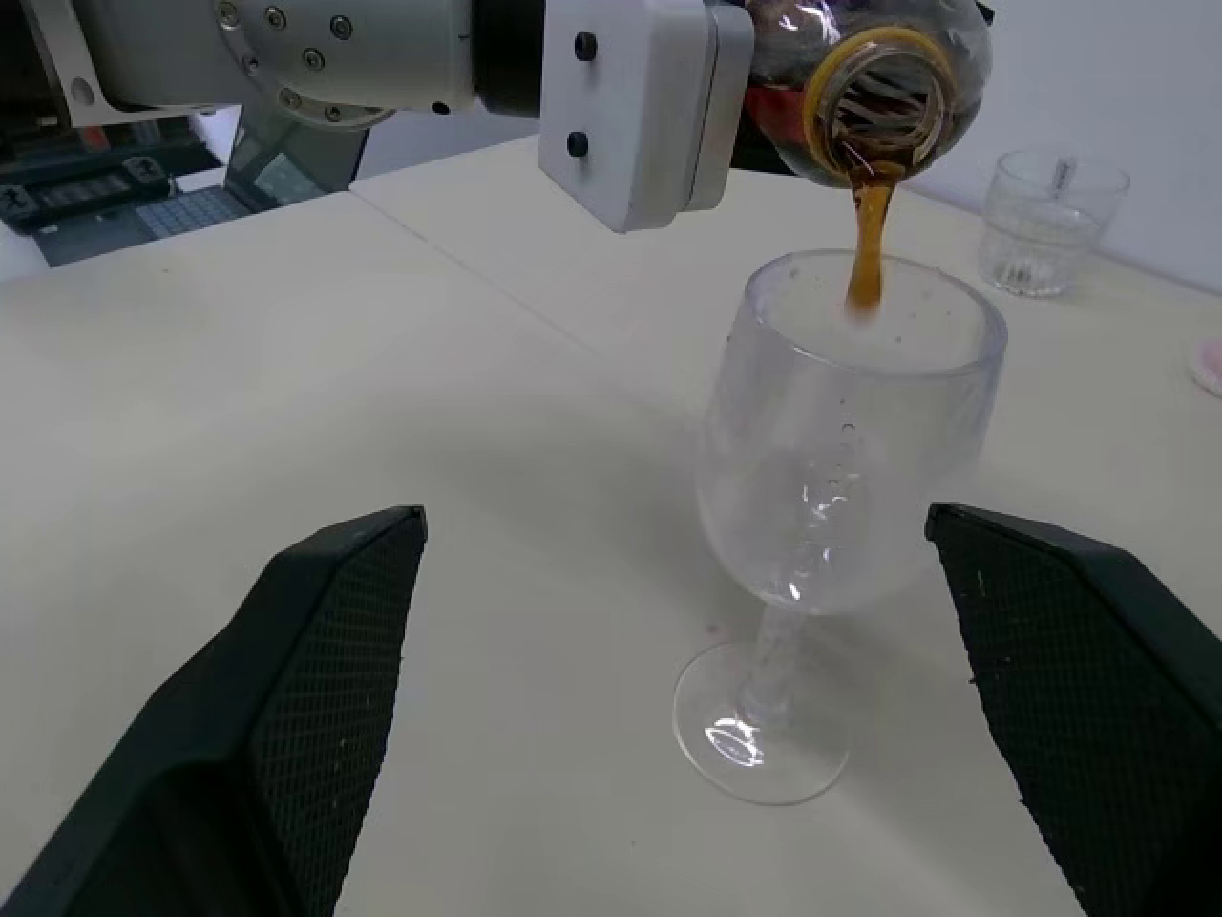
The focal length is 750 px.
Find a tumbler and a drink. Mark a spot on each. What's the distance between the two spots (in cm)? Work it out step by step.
Tumbler: at (1045, 220), depth ≈ 52.1 cm
Drink: at (871, 230), depth ≈ 17.5 cm
Difference across the image ≈ 27.2 cm
Depth difference = 52.1 − 17.5 = 34.6 cm
Total distance = √(difference across the image² + depth difference²) = √(27.2² + 34.6²) = 44.0 cm
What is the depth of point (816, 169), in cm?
16.8
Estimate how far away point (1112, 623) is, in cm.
6.8
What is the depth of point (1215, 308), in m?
0.557
